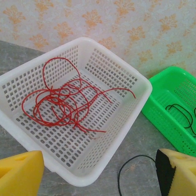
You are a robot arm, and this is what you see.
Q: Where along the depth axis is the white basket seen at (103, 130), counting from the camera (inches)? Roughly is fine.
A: 17in.
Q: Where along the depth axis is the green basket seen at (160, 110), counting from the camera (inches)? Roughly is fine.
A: 17in.
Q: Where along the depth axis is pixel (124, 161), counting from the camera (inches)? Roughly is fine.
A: 16in.
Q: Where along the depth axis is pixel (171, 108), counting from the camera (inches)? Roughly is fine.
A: 23in.
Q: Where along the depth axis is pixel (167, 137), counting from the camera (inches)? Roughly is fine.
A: 19in.
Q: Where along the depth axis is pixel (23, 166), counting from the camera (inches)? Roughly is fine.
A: 3in.
